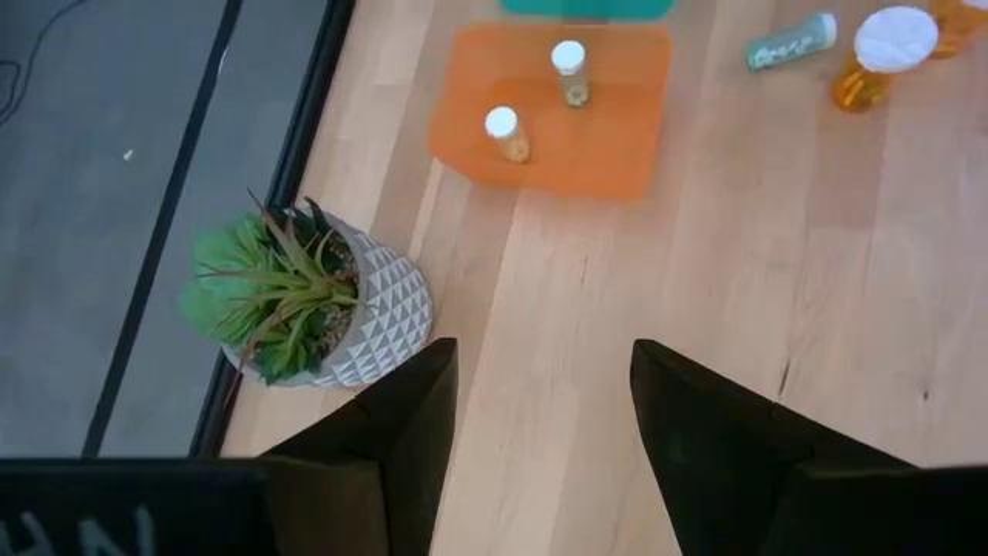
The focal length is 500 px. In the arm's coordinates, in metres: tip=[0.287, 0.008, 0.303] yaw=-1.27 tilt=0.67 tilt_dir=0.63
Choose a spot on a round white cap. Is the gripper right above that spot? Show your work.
Round white cap: pixel (502, 118)
Spot straight below the gripper: (608, 411)
Error right in the picture ≈ -0.068 m
Error up in the picture ≈ 0.232 m
Picture right, in the arm's axes = (cos(yaw), sin(yaw)) = (cos(-1.27), sin(-1.27)) = (0.296, -0.955)
Picture up, in the arm's axes = (-sin(yaw), cos(yaw)) = (0.955, 0.296)
Move = error right × picture right + error up × picture up = -0.068 × (0.296, -0.955) + 0.232 × (0.955, 0.296) = (0.201, 0.134) m
Target = tip + move = (0.287, 0.008) + (0.201, 0.134) = (0.488, 0.142) m
Length of the move = √(0.201² + 0.134²) = 0.242 m
Lined up (within 0.02 m)? 0.242 ≥ 0.02, so no
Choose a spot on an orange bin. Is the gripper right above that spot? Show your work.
Orange bin: pixel (595, 141)
Spot straight below the gripper: (608, 411)
Error right in the picture ≈ 0.003 m
Error up in the picture ≈ 0.237 m
Picture right, in the arm's axes = (cos(yaw), sin(yaw)) = (cos(-1.27), sin(-1.27)) = (0.296, -0.955)
Picture up, in the arm's axes = (-sin(yaw), cos(yaw)) = (0.955, 0.296)
Move = error right × picture right + error up × picture up = 0.003 × (0.296, -0.955) + 0.237 × (0.955, 0.296) = (0.227, 0.067) m
Target = tip + move = (0.287, 0.008) + (0.227, 0.067) = (0.514, 0.075) m
Length of the move = √(0.227² + 0.067²) = 0.237 m
Lined up (within 0.02 m)? 0.237 ≥ 0.02, so no
